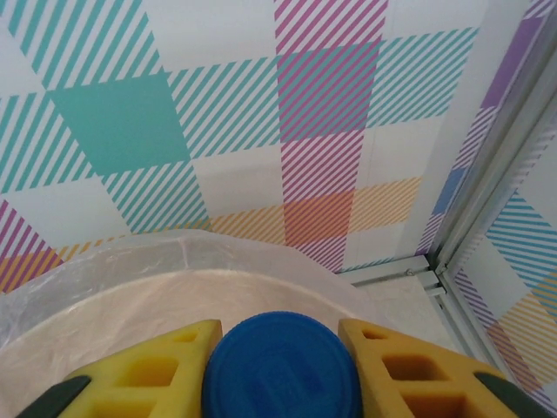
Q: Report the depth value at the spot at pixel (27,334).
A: Its depth is about 168 mm.
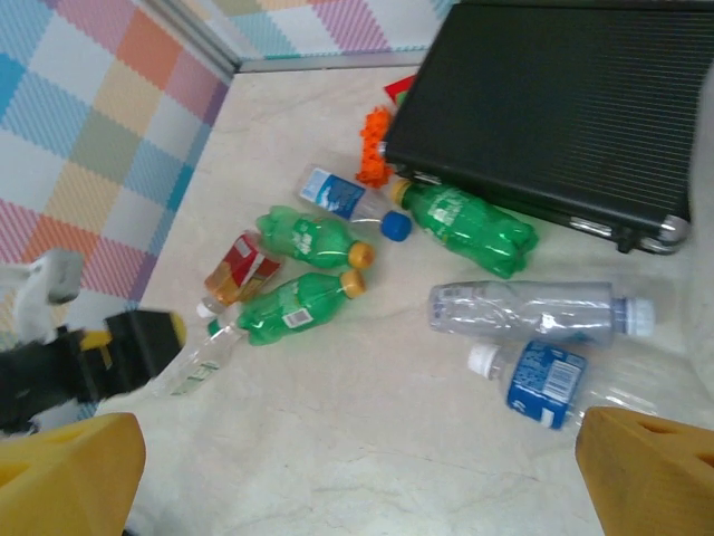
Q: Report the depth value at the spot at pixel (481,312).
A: Its depth is about 394 mm.
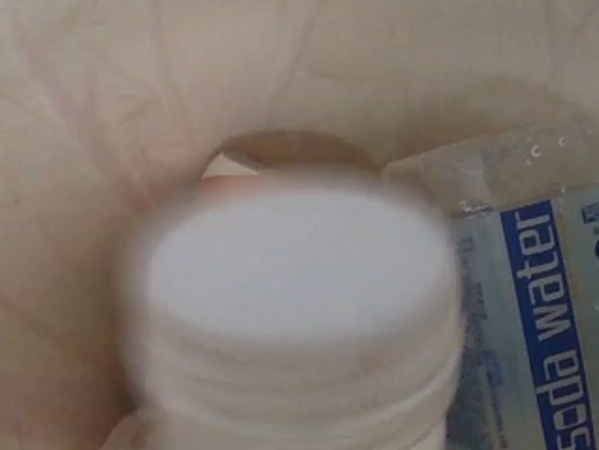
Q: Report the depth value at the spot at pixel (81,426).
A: Its depth is about 306 mm.
